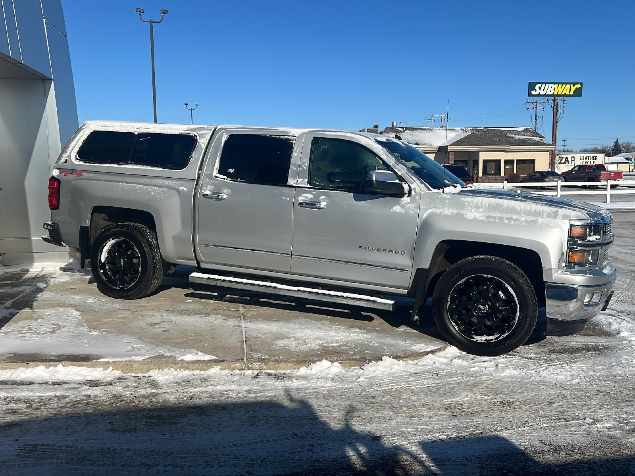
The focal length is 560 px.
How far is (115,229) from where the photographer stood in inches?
256

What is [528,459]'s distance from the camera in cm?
329

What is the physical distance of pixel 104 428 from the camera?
357cm

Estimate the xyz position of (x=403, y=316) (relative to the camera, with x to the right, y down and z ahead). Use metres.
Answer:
(0.98, 0.89, 6.37)

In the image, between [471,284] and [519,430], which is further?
[471,284]

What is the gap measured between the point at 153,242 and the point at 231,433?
11.1ft

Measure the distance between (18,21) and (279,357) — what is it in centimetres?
595

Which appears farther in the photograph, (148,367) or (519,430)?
(148,367)

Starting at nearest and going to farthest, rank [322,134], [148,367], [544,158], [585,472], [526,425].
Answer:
[585,472], [526,425], [148,367], [322,134], [544,158]

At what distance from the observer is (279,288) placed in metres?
5.82

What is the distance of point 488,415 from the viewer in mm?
3863

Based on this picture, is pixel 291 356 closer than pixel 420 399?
No

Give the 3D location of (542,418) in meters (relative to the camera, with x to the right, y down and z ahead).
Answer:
(1.54, 1.23, 3.84)

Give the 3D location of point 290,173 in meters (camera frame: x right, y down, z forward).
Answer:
(-0.28, -0.67, 5.82)

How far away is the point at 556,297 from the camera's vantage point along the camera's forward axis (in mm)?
4820

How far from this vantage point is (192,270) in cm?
859

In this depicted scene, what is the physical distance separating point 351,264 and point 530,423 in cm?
233

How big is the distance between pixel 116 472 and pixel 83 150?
470 centimetres

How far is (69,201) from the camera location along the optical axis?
6.70 m

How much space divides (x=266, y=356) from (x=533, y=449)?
227 cm

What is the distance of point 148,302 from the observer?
6.69m

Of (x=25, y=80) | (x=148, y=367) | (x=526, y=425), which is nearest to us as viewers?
(x=526, y=425)

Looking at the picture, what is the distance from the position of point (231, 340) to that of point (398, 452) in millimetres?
2324
